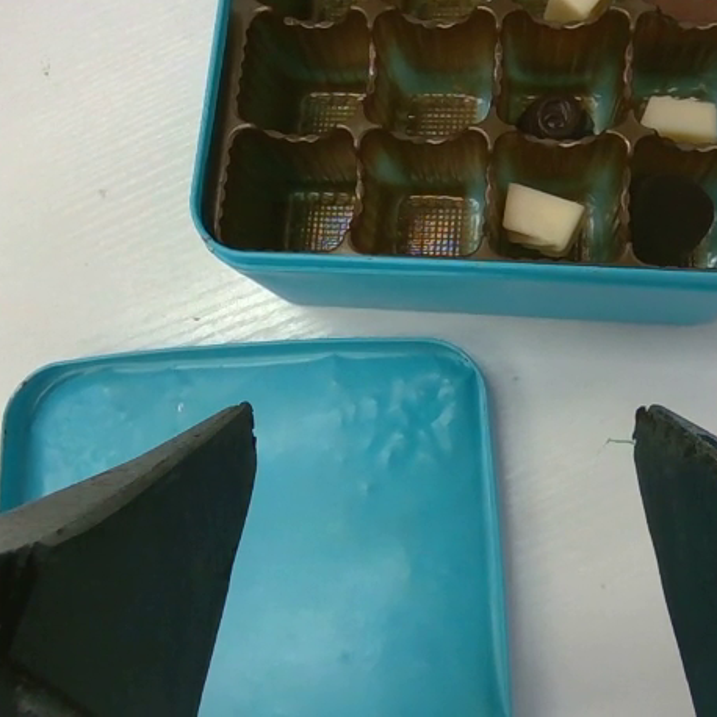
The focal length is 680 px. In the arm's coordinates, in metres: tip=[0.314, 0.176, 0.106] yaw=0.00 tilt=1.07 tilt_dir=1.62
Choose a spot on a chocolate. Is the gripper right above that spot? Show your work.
Chocolate: pixel (670, 208)
Spot straight below the gripper: (467, 437)
Offset right in the picture: about 0.070 m
Offset up in the picture: about 0.074 m
Picture right, in the arm's axes = (cos(yaw), sin(yaw)) = (cos(0.00), sin(0.00)) = (1.000, 0.000)
Picture up, in the arm's axes = (-sin(yaw), cos(yaw)) = (0.000, 1.000)
Move = offset right * picture right + offset up * picture up = 0.070 * (1.000, 0.000) + 0.074 * (0.000, 1.000) = (0.070, 0.074) m
New position = tip + move = (0.314, 0.176) + (0.070, 0.074) = (0.384, 0.250) m
Length of the move = sqrt(0.070^2 + 0.074^2) = 0.102 m
Lined up (within 0.02 m)? 0.102 >= 0.02, so no
